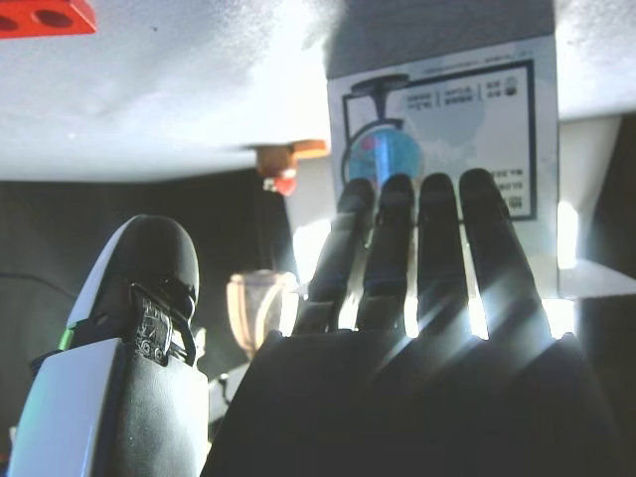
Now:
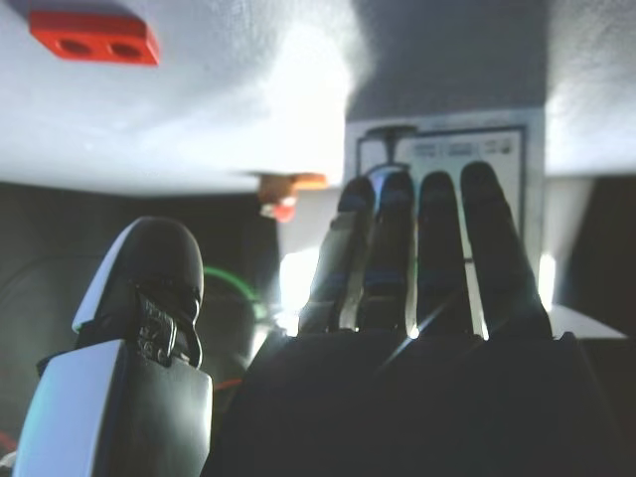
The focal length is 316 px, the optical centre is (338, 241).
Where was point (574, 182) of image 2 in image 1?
[598, 122]
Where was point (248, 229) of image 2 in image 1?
[256, 204]
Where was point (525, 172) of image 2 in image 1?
[534, 115]
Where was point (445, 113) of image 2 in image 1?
[439, 55]
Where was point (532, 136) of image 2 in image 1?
[541, 72]
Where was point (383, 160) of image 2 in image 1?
[373, 118]
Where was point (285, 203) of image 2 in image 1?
[286, 175]
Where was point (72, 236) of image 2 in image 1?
[84, 227]
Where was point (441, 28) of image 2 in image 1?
out of view
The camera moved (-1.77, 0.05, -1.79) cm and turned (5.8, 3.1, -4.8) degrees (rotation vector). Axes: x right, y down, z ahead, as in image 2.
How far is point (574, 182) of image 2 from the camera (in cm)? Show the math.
Match in image 1: (598, 122)
Lens distortion: too large to triangulate
Estimated depth: about 60.6 cm
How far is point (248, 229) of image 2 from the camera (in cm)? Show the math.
Match in image 1: (256, 204)
Lens distortion: small
Corrected for the turn = (256, 204) rotated by (-5.8, -3.1, 4.8) degrees = (240, 228)
Parallax in x = 240 - 248 = -8 px, too small to triangulate
Estimated depth: about 84.1 cm
